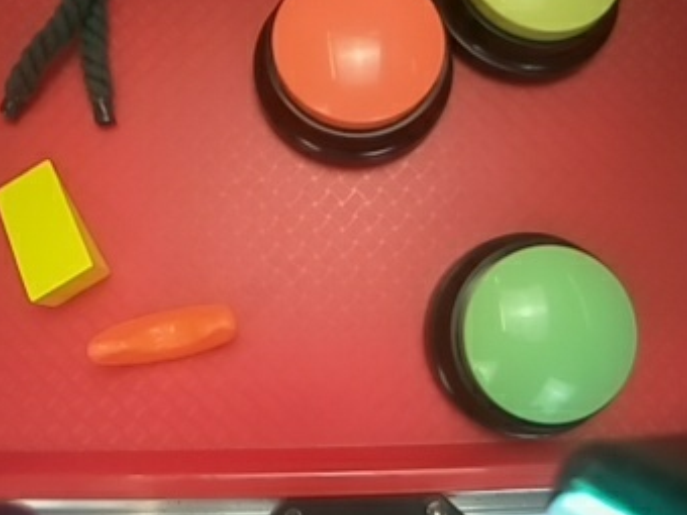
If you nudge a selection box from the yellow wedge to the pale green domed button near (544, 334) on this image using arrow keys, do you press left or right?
right

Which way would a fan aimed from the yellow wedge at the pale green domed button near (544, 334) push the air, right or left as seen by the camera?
right

